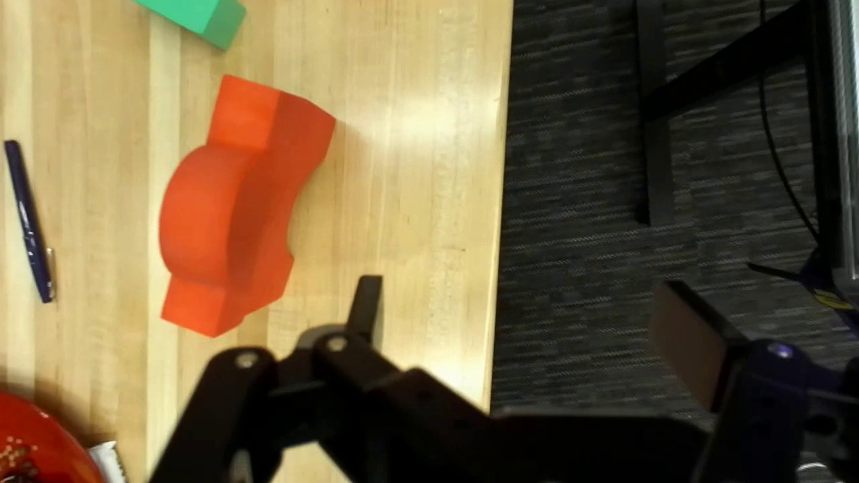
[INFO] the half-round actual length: 14.7 cm
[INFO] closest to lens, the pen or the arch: the arch
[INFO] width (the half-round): 8.5 cm
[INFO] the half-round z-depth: 27.8 cm
